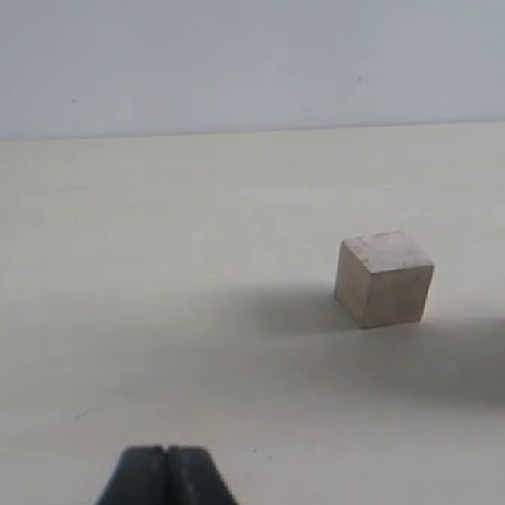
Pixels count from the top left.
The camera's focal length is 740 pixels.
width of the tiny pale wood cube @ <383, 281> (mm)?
Best guess: 57 mm.
